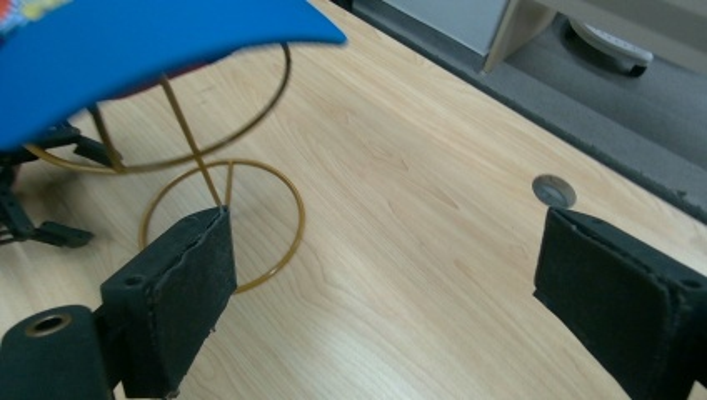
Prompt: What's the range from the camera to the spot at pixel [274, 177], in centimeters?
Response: 39.5 cm

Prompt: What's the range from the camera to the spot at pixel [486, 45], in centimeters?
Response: 145.6 cm

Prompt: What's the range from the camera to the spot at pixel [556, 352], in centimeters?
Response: 30.8 cm

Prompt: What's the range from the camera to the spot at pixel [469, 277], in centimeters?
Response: 34.2 cm

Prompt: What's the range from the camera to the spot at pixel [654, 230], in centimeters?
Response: 39.2 cm

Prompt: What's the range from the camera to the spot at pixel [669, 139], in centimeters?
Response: 136.9 cm

